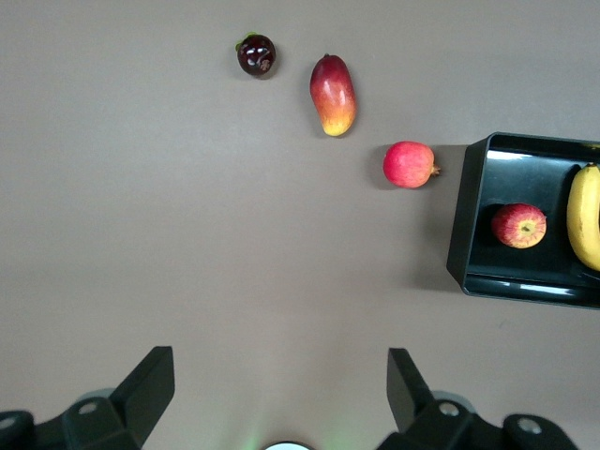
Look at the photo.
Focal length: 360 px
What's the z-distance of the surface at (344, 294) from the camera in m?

0.662 meters

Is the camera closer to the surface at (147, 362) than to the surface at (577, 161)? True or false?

true

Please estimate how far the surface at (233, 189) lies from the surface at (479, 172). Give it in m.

0.398 meters

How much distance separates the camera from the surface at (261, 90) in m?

0.612 meters

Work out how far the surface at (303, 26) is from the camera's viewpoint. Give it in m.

0.592 meters

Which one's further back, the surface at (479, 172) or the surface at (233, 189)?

the surface at (233, 189)

